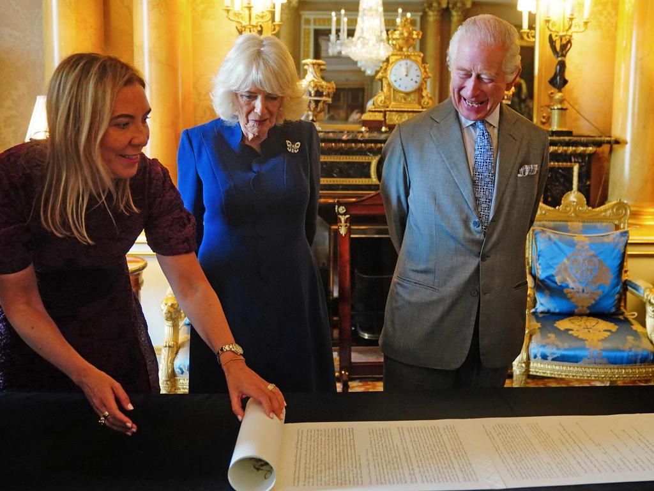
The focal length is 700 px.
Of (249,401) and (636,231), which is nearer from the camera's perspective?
(249,401)

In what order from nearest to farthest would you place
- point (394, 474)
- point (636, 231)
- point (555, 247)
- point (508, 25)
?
point (394, 474), point (508, 25), point (555, 247), point (636, 231)

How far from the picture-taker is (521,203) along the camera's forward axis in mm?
2057

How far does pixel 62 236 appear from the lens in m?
1.66

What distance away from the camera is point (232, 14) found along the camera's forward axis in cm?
502

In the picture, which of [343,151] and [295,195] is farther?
[343,151]

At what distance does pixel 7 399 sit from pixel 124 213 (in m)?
0.51

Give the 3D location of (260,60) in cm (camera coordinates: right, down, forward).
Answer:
(-21, -58, 220)

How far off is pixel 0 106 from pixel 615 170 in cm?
450

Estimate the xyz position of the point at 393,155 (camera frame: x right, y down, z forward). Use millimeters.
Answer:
(204, -277, 2164)

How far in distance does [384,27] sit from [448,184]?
11.3ft

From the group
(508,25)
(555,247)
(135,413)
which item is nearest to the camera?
(135,413)

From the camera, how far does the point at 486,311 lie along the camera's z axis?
80.8 inches

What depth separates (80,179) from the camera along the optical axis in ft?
5.24

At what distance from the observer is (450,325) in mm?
2064

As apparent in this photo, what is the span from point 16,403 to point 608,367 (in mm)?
2605

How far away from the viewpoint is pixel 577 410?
1.56 m

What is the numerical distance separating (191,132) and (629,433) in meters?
1.60

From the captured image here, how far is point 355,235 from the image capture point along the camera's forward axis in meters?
3.55

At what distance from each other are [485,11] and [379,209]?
240 cm

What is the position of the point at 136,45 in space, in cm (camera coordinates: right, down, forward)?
(-129, -136, 476)

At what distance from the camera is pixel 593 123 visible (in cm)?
546

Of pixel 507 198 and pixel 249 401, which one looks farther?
pixel 507 198
